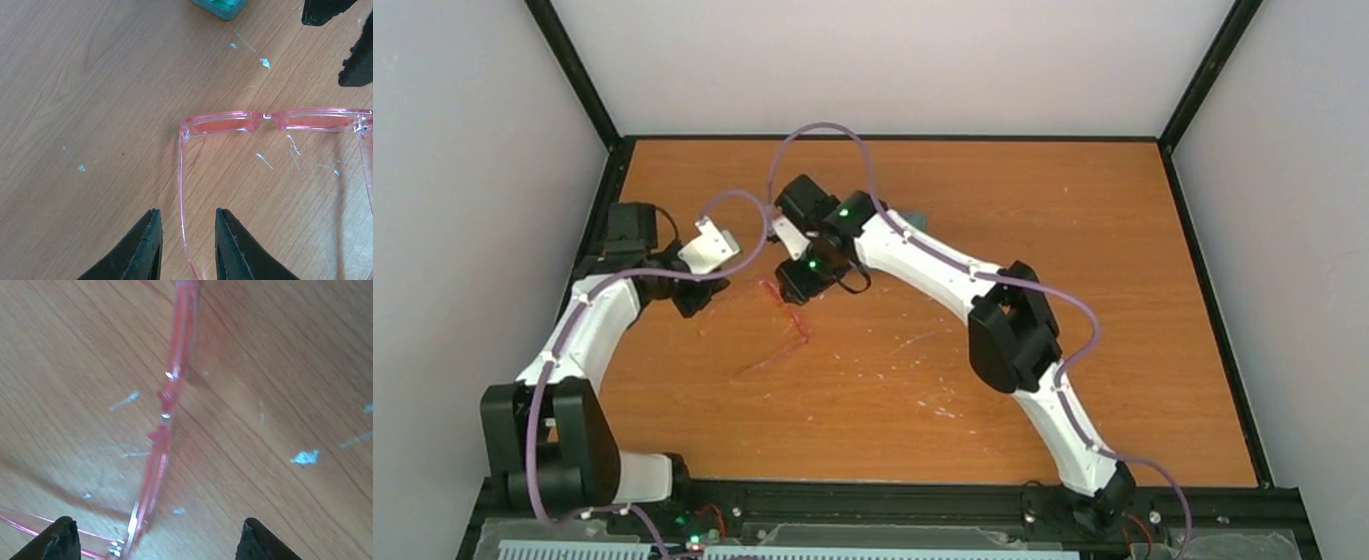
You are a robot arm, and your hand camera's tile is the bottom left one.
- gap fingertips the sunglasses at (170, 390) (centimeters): 10.0
